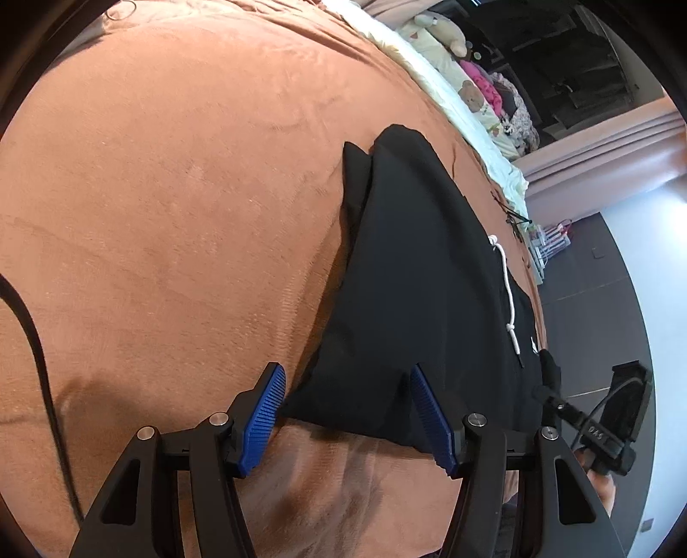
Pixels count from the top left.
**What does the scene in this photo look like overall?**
A wide-angle view shows a soft fabric-covered surface with a dark piece of clothing lying on it. Black gripper fingers reach in from the bottom edge, and another black device is visible at the right. Plush toys and other household items sit in the background.

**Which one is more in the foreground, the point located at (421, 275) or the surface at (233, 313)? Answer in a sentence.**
Of the surface at (233, 313) and the point located at (421, 275), the one nearer the lens is the surface at (233, 313).

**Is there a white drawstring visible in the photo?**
Yes, there is.

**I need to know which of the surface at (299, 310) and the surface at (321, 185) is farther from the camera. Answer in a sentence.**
Between the surface at (299, 310) and the surface at (321, 185), the one lying at greater depth is the surface at (321, 185).

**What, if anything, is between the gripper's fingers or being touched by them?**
The edge of the black clothing

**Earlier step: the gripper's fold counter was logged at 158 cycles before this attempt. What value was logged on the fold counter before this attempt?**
The fold counter was logged at 158 cycles.

